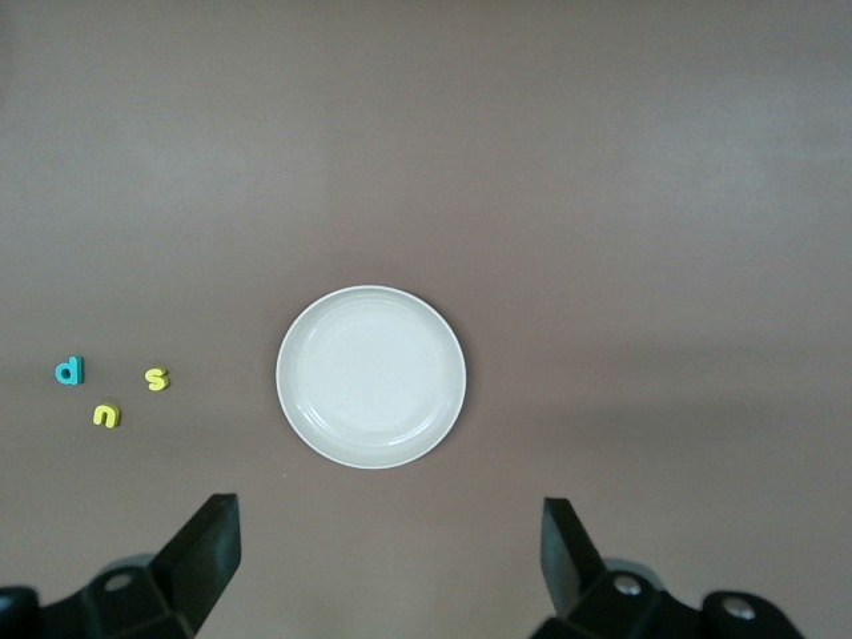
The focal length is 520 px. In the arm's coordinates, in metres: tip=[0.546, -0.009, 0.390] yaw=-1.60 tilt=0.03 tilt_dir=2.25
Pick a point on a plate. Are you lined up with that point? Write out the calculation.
Plate: pixel (370, 378)
Spot straight below the gripper: (425, 327)
Offset right in the image: about -0.059 m
Offset up in the image: about -0.056 m
Image right, in the arm's axes = (cos(yaw), sin(yaw)) = (cos(-1.60), sin(-1.60)) = (-0.029, -1.000)
Image up, in the arm's axes = (-sin(yaw), cos(yaw)) = (1.000, -0.029)
Move = offset right * image right + offset up * image up = -0.059 * (-0.029, -1.000) + (-0.056) * (1.000, -0.029) = (-0.054, 0.061) m
Goal = tip + move = (0.546, -0.009) + (-0.054, 0.061) = (0.492, 0.052) m
Distance to move = sqrt((-0.054)^2 + 0.061^2) = 0.081 m
Lined up (within 0.02 m)? 0.081 >= 0.02, so no
